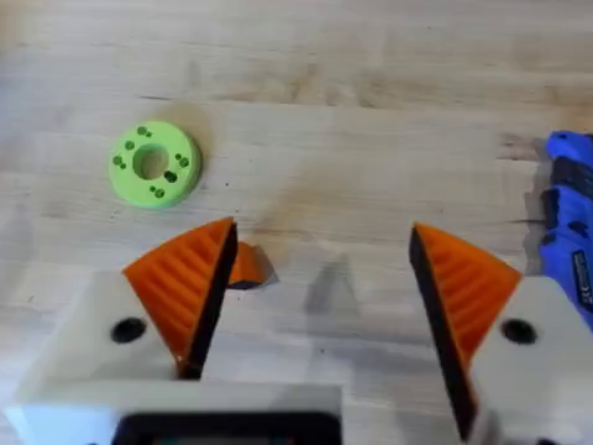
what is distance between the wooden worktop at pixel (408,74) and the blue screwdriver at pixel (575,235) Around 22.1 centimeters
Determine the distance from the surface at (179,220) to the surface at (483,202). Around 30.2 centimeters
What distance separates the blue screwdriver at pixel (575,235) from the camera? Around 37.6 centimeters
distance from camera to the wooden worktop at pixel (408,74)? Around 46.2 centimeters
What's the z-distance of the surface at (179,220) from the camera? Around 46.7 centimeters
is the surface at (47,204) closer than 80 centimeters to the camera Yes
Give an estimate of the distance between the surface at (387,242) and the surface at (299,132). Around 14.4 centimeters
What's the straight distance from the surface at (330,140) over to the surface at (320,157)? Around 2.1 centimeters
